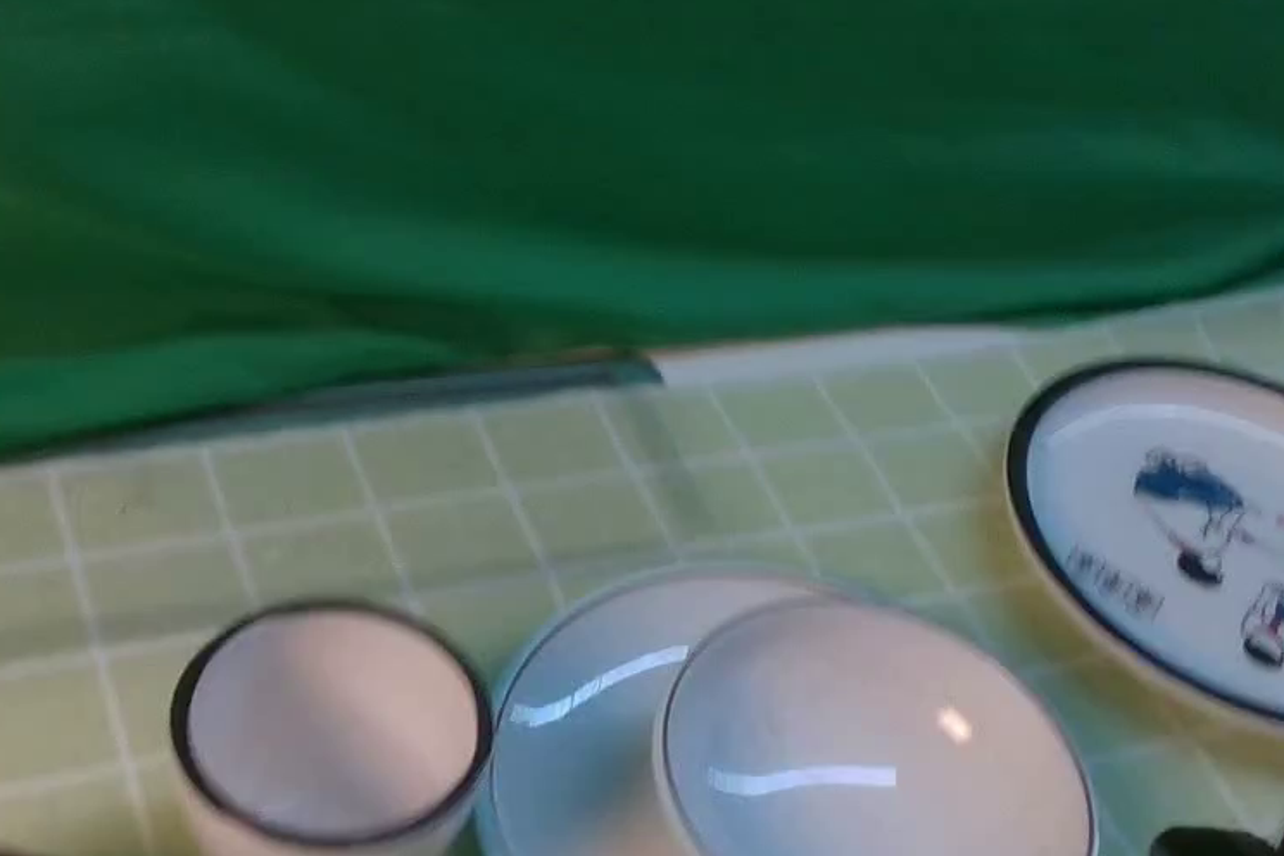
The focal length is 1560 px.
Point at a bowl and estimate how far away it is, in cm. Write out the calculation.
Position in the image: (327, 706)
Edge pixels: (183, 784), (490, 737)
Apparent size = √((490 - 183)² + (784 - 737)²) = 311 px
True size ≈ 7.3 cm
Distance = focal length × true size / apparent size = 1560 × 7.3 / 311 = 36.6 cm
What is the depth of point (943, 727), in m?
0.478
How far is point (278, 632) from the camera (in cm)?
39.6
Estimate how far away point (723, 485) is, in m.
0.569
